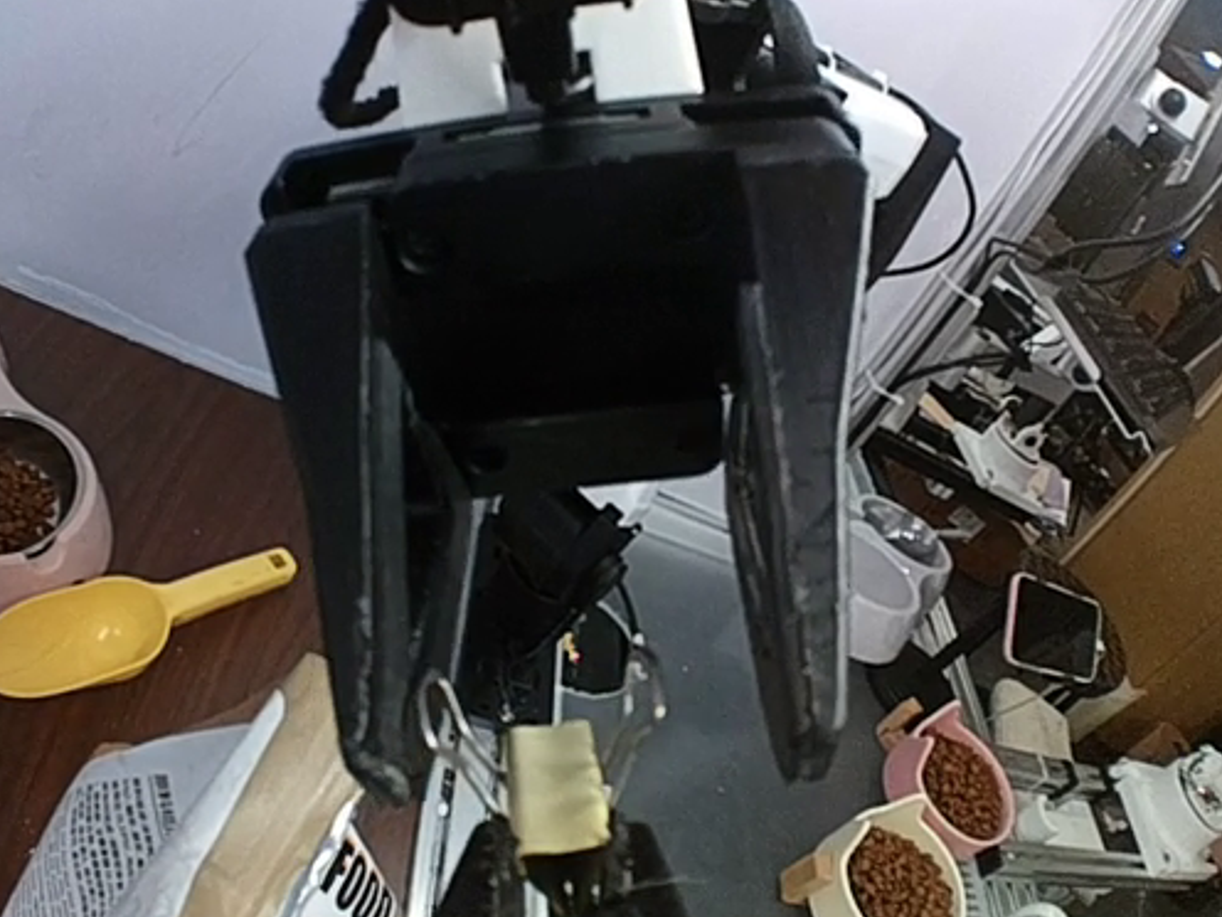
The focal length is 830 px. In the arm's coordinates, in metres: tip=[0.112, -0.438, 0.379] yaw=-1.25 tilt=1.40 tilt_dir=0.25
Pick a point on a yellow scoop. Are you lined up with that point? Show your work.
Yellow scoop: at (89, 634)
Where the gripper would land, going straight down: (559, 863)
Error right in the picture ≈ -0.149 m
Error up in the picture ≈ 0.216 m
Picture right, in the arm's axes = (cos(yaw), sin(yaw)) = (cos(-1.25), sin(-1.25)) = (0.315, -0.949)
Picture up, in the arm's axes = (-sin(yaw), cos(yaw)) = (0.949, 0.315)
Move = error right * picture right + error up * picture up = -0.149 * (0.315, -0.949) + 0.216 * (0.949, 0.315) = (0.158, 0.209) m
Target = tip + move = (0.112, -0.438) + (0.158, 0.209) = (0.270, -0.229) m
Distance to move = sqrt(0.158^2 + 0.209^2) = 0.262 m
Lined up (within 0.02 m)? 0.262 >= 0.02, so no
